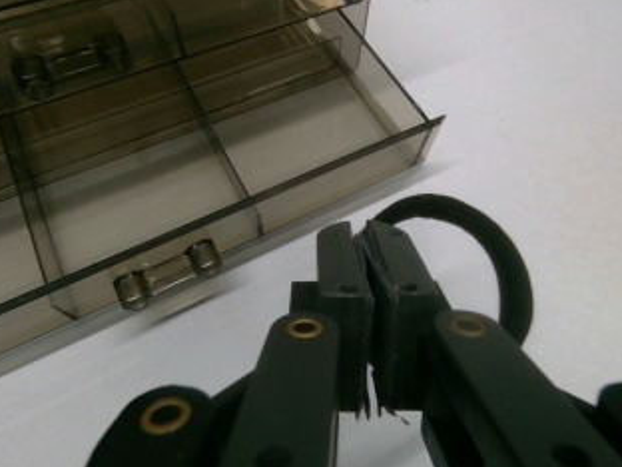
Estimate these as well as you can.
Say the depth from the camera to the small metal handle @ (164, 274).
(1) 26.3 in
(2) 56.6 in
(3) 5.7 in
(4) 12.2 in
3
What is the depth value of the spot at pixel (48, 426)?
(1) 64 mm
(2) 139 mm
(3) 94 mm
2
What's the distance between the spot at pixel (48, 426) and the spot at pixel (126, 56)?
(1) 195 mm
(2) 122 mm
2
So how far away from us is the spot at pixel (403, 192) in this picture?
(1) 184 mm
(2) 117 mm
1
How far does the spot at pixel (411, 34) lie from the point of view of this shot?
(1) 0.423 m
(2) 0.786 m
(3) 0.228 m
3
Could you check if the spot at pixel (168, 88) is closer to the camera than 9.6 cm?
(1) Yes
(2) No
2
